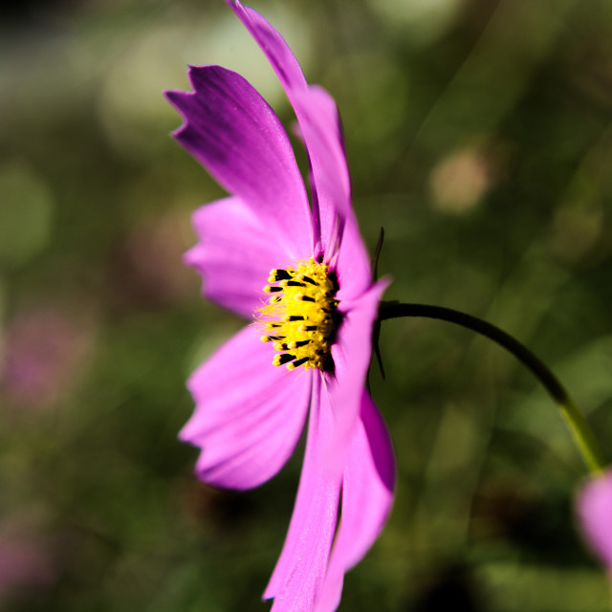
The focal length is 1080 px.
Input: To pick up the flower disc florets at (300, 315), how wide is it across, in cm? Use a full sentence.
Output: The physical width of the flower disc florets at (300, 315) comes out to 1.5 centimetres.
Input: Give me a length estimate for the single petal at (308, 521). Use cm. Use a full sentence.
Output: The maximum extent of the single petal at (308, 521) is roughly 2.9 centimetres.
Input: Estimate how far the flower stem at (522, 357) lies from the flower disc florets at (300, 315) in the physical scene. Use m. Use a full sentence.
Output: The distance from the flower disc florets at (300, 315) to the flower stem at (522, 357) is 0.037 metres.
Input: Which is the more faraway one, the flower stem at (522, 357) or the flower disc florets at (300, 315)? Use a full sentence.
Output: Comparing the flower stem at (522, 357) with the flower disc florets at (300, 315), the object at greater depth is the flower disc florets.
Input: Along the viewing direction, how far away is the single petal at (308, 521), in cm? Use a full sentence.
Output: From where the picture was taken, the single petal at (308, 521) is about 13.9 centimetres away.
